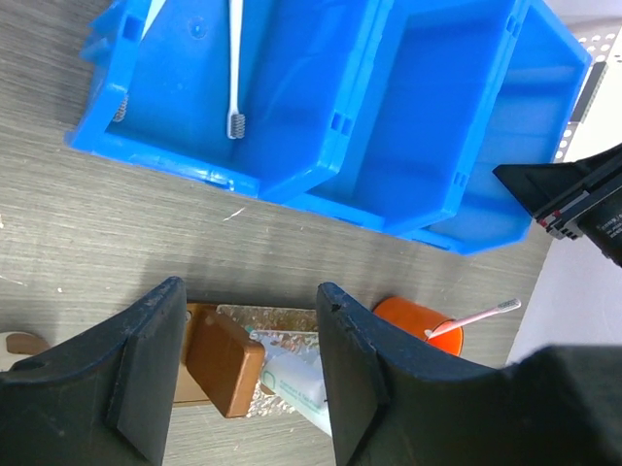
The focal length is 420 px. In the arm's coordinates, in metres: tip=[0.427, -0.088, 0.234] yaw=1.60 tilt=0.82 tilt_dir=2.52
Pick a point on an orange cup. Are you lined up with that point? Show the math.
Orange cup: at (412, 317)
Where the gripper would land, going straight down: (102, 202)
Offset right in the picture ≈ 0.329 m
Offset up in the picture ≈ -0.164 m
Picture right, in the arm's axes = (cos(yaw), sin(yaw)) = (cos(1.60), sin(1.60)) = (-0.029, 1.000)
Picture up, in the arm's axes = (-sin(yaw), cos(yaw)) = (-1.000, -0.029)
Move = offset right * picture right + offset up * picture up = 0.329 * (-0.029, 1.000) + (-0.164) * (-1.000, -0.029) = (0.154, 0.334) m
Target = tip + move = (0.427, -0.088) + (0.154, 0.334) = (0.581, 0.246) m
Distance to move = sqrt(0.154^2 + 0.334^2) = 0.368 m
Lined up (within 0.02 m)? 0.368 >= 0.02, so no
